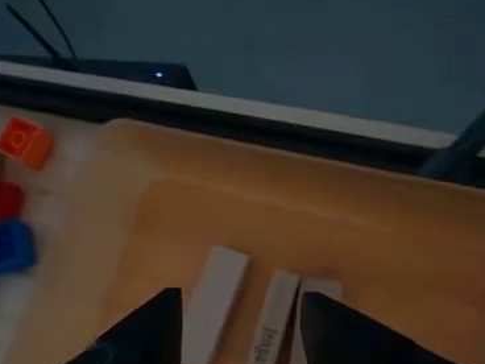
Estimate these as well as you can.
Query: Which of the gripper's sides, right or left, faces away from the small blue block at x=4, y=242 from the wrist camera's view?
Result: right
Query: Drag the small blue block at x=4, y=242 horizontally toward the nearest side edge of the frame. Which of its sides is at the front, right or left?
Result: left
